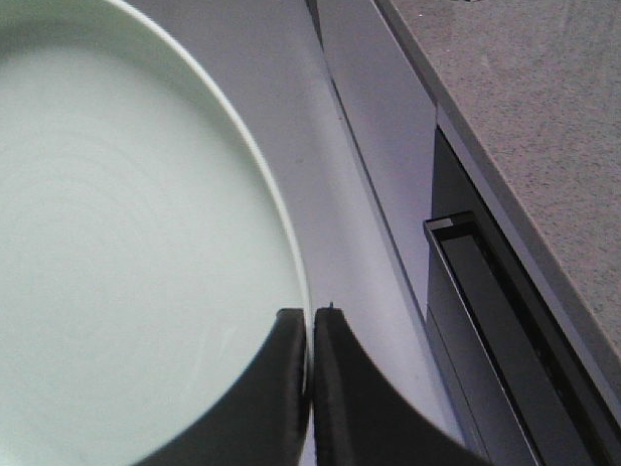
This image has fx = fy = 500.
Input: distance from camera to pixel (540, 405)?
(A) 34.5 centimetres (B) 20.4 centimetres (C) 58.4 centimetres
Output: C
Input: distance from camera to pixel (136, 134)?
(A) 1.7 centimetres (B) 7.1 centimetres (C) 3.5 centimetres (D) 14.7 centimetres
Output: D
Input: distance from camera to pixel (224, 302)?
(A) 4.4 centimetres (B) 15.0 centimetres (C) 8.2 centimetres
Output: B
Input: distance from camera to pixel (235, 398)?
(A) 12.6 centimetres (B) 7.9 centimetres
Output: B
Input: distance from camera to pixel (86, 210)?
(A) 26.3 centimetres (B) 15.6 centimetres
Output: B
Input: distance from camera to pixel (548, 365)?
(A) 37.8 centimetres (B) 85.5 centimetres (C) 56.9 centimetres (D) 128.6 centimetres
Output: C
